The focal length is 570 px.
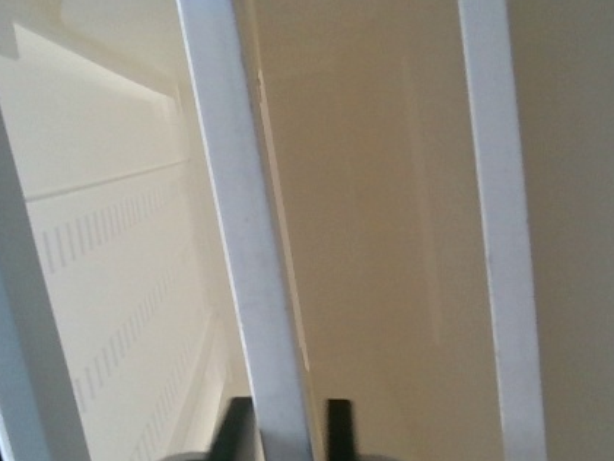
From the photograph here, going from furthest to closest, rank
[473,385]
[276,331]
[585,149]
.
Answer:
[585,149] > [473,385] > [276,331]

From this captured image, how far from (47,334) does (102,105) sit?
13.8 cm

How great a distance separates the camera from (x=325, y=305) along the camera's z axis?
429 millimetres

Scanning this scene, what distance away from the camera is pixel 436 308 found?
0.228 m

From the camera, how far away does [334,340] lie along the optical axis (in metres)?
0.424

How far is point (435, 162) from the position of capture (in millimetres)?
193

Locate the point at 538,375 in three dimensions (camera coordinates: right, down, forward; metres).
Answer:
(0.064, 0.040, 0.154)

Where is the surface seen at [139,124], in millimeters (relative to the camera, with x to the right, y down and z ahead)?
(-94, -59, 320)

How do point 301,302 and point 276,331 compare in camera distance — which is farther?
point 301,302

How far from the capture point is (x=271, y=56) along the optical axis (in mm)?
316

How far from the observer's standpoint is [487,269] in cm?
15.1

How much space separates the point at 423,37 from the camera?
180 mm

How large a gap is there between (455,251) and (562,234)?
82 millimetres

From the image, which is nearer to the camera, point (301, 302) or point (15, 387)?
point (15, 387)

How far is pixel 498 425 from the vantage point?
0.590 feet

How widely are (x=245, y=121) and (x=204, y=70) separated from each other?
1.4 centimetres

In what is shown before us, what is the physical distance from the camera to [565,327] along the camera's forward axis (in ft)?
0.795

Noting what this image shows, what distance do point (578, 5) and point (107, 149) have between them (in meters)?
0.202

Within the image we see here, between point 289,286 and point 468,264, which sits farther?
point 468,264

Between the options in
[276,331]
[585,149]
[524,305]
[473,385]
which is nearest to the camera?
[276,331]

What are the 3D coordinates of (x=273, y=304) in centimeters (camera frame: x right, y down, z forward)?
(-0.8, 1.7, 12.9)

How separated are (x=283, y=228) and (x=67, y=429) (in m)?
0.082

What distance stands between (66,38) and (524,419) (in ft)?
0.664
